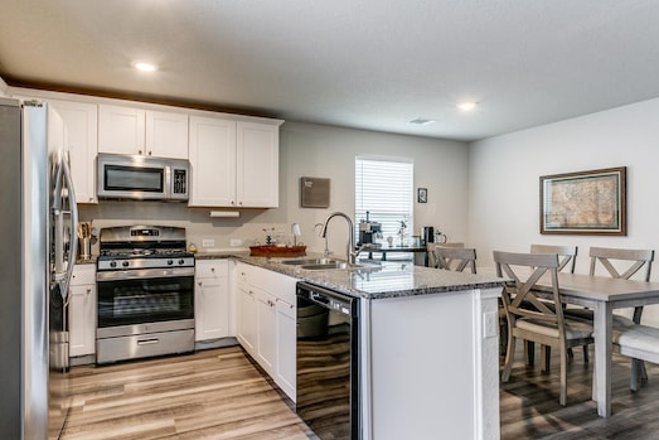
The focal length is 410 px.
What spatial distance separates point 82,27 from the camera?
8.35ft

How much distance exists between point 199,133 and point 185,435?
109 inches

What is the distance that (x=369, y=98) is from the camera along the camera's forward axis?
13.2 ft

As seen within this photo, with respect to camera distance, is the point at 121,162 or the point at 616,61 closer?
the point at 616,61

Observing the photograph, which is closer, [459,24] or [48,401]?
[48,401]

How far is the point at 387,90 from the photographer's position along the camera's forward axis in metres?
3.76

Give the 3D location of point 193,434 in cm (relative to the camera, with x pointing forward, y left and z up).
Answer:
(236, 78, -123)

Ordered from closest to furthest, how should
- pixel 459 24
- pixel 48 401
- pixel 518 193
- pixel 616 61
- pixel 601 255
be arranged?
pixel 48 401 → pixel 459 24 → pixel 616 61 → pixel 601 255 → pixel 518 193

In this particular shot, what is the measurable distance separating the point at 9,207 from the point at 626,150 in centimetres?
517

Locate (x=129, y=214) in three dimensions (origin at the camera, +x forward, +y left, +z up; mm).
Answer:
(4123, 2014, 50)

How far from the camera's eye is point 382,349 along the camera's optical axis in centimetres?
184

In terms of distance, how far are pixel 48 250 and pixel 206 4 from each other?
1.55m

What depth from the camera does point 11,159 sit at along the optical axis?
76.3 inches

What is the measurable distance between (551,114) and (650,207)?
53.6 inches

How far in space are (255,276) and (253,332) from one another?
458mm

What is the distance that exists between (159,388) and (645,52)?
13.9 ft

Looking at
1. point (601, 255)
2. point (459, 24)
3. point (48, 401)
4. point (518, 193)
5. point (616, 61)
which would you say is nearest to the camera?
point (48, 401)

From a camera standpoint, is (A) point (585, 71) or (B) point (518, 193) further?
(B) point (518, 193)

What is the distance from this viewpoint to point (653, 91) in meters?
3.82

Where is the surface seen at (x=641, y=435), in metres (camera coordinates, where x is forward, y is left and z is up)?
(2.33, -1.75, -1.21)

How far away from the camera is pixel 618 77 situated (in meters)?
3.45

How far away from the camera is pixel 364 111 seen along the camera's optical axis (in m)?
4.47

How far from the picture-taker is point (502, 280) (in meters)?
2.08
